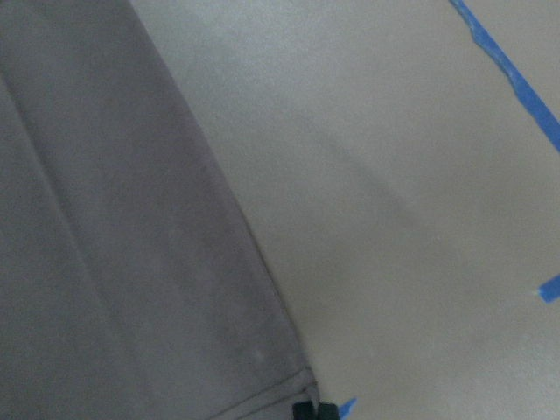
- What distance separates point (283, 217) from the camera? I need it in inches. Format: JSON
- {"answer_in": 10.0}
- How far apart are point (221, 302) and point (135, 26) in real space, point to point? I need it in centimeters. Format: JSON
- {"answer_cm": 19.8}
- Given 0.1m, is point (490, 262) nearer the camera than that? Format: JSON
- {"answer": false}
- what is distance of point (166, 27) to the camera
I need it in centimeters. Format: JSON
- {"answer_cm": 27.9}
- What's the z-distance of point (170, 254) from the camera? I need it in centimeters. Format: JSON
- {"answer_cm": 25.2}
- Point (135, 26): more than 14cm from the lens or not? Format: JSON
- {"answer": true}
